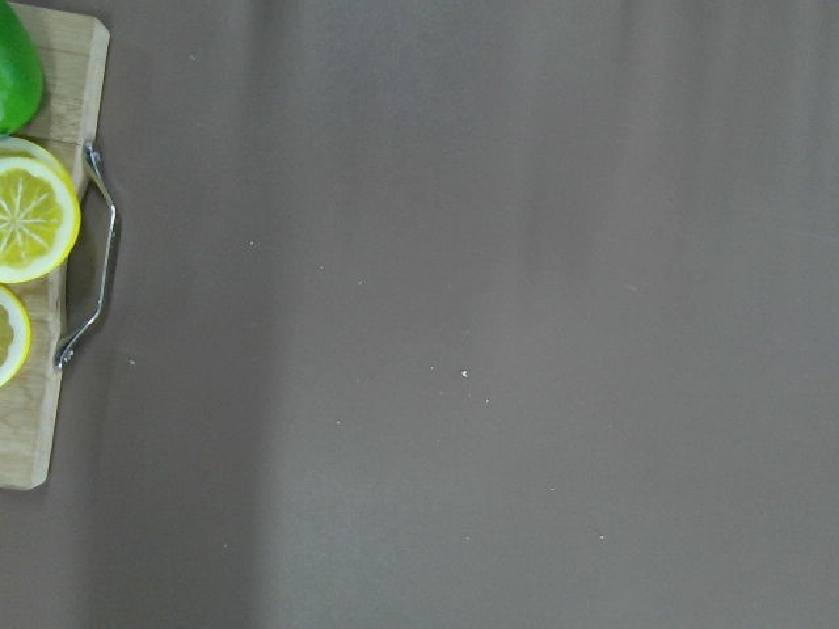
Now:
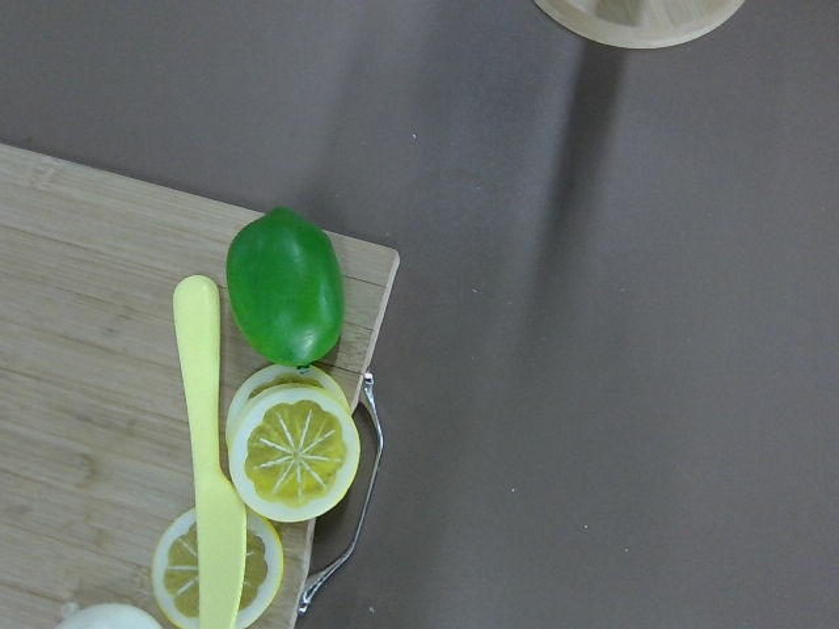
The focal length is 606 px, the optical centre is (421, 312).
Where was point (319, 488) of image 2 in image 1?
[42, 249]
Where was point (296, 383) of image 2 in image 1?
[4, 154]
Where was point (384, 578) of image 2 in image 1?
[140, 333]
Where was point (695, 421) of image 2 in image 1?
[414, 161]
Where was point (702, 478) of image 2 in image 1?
[423, 212]
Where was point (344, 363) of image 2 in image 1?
[58, 135]
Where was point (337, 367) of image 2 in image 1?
[53, 140]
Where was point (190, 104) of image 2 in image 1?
out of view
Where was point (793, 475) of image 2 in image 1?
[504, 200]
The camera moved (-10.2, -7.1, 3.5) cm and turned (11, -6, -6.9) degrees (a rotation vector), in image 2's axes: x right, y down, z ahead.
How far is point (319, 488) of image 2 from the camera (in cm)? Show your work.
Same point in image 1: (42, 249)
Lens distortion: small
Without the rotation = (42, 249) rotated by (-11, 6, 6.9) degrees = (130, 327)
Disparity in x = 130 - 319 = -189 px
Pixels from centre = 130 - 421 = -291 px
Depth = (focal length * move right - pixels from centre * move ahead) / disparity = (606 * (-10.2) - (-291) * 3.5) / (-189) = (-6181.2 - (-1018.5)) / (-189) = -5162.7 / (-189) = 27.3 cm
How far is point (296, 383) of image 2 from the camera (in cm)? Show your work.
Same point in image 1: (4, 154)
Lens distortion: small
Without the rotation = (4, 154) rotated by (-11, 6, 6.9) degrees = (117, 239)
Disparity in x = 117 - 296 = -179 px
Pixels from centre = 117 - 421 = -304 px
Depth = (focal length * move right - pixels from centre * move ahead) / disparity = (606 * (-10.2) - (-304) * 3.5) / (-179) = (-6181.2 - (-1064)) / (-179) = -5117.2 / (-179) = 28.6 cm
